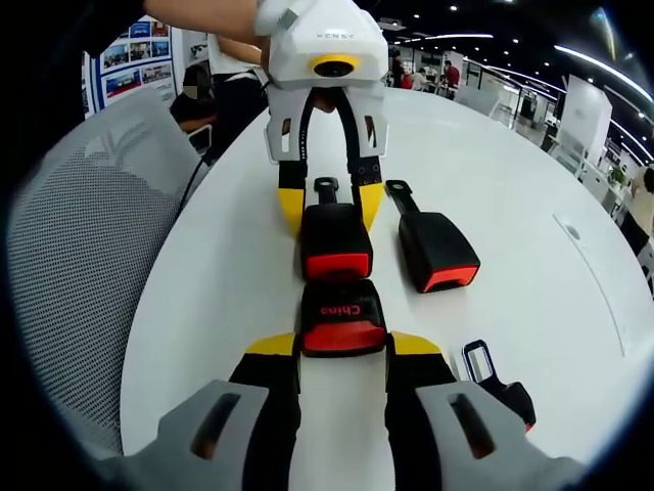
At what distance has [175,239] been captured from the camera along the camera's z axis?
20.1 centimetres

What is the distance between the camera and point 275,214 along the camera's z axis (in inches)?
8.93

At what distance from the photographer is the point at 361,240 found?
0.152m

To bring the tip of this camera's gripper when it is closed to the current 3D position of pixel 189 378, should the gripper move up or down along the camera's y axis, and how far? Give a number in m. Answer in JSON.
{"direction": "down", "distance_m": 0.031}

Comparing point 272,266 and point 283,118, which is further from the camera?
point 272,266

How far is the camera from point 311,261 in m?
0.145

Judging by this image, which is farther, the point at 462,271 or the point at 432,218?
the point at 432,218

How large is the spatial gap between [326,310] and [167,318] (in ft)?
0.455

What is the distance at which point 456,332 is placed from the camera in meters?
0.131

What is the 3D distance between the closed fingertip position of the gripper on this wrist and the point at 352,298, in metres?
0.031

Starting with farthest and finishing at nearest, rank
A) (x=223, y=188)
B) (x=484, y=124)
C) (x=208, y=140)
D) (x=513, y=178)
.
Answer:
(x=208, y=140) > (x=484, y=124) > (x=513, y=178) > (x=223, y=188)

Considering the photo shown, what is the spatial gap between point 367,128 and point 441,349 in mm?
172

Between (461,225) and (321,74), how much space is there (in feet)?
0.666

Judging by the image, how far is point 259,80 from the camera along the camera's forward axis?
2.499 feet

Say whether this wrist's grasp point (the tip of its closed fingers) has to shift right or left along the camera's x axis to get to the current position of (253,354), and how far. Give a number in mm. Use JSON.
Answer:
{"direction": "left", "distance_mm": 39}

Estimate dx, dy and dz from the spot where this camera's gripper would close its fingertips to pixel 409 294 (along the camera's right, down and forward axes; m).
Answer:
(0.054, -0.024, 0.031)

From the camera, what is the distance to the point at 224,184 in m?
0.280

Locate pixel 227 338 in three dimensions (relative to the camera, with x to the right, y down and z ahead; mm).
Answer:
(-76, 66, 131)

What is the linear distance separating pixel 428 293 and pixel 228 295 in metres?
0.159

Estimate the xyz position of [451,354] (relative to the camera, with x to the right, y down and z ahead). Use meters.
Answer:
(0.081, 0.076, 0.120)

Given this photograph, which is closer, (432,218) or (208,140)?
(432,218)

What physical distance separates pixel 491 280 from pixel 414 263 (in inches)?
3.35

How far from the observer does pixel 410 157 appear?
32.8cm

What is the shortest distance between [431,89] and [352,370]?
4.956 m

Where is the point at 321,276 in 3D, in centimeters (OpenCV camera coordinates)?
(-0.9, 2.2, 15.1)

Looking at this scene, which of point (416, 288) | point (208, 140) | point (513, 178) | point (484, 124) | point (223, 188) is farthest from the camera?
point (208, 140)

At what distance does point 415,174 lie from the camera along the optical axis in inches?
11.28
